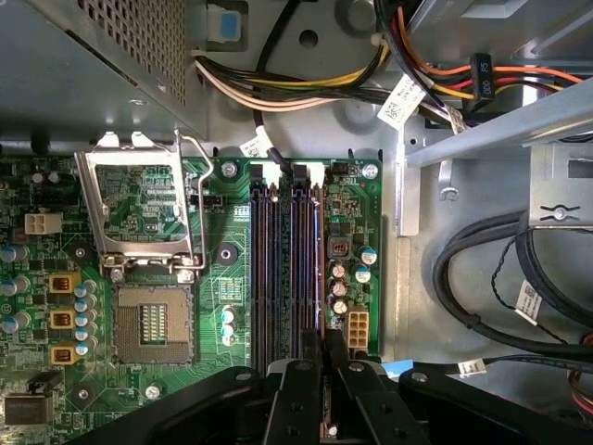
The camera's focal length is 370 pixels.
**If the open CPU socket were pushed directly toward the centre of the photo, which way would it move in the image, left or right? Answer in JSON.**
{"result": "right"}

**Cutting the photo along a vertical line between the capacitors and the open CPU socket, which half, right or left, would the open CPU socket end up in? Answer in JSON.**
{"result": "left"}

